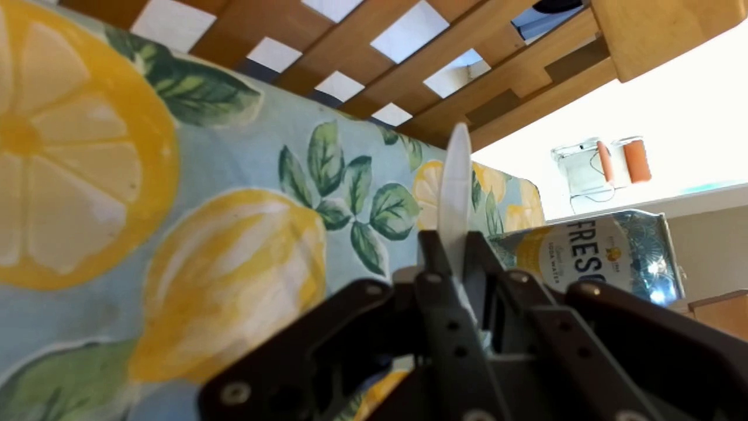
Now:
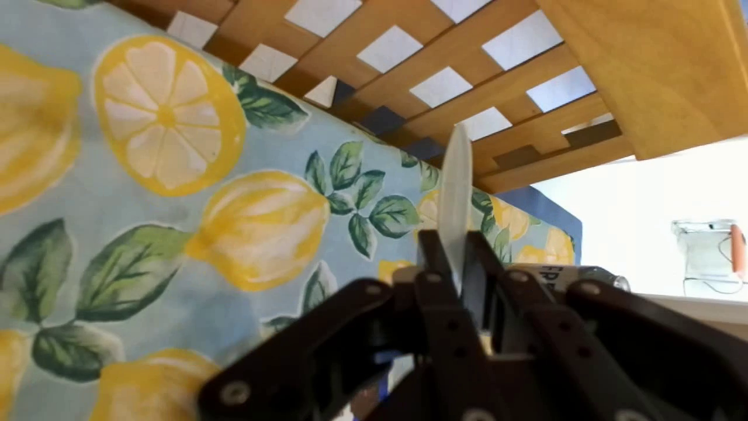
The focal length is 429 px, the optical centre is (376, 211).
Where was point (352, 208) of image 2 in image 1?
[348, 216]
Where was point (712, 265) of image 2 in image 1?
[588, 180]
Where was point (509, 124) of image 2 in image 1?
[488, 67]
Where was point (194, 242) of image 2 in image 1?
[144, 354]
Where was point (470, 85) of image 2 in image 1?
[446, 23]
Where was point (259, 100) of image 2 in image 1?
[183, 80]
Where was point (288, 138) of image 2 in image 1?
[243, 134]
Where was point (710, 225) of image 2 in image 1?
[581, 146]
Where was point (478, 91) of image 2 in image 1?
[456, 30]
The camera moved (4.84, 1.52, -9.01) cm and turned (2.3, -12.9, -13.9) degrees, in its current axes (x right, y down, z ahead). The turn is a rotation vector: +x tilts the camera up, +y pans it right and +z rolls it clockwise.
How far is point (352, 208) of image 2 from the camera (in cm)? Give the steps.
Same point in image 1: (348, 216)
Lens distortion: small
Without the rotation = (348, 216) rotated by (-2.3, 12.9, 13.9) degrees = (442, 238)
Parallax in x = 442 - 352 = 90 px
Pixels from centre = 442 - 376 = 66 px
Depth = (focal length × move right - pixels from centre × move ahead) / parallax = (429 × 4.84 - 66 × (-9.01)) / 90 = (2076.36 - (-594.66)) / 90 = 2671.02 / 90 = 29.7 cm
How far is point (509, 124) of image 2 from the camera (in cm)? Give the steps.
Same point in image 1: (488, 67)
Lens distortion: small
Without the rotation = (488, 67) rotated by (-2.3, 12.9, 13.9) degrees = (630, 119)
Parallax in x = 630 - 509 = 121 px
Pixels from centre = 630 - 376 = 254 px
Depth = (focal length × move right - pixels from centre × move ahead) / parallax = (429 × 4.84 - 254 × (-9.01)) / 121 = (2076.36 - (-2288.54)) / 121 = 4364.9 / 121 = 36.1 cm
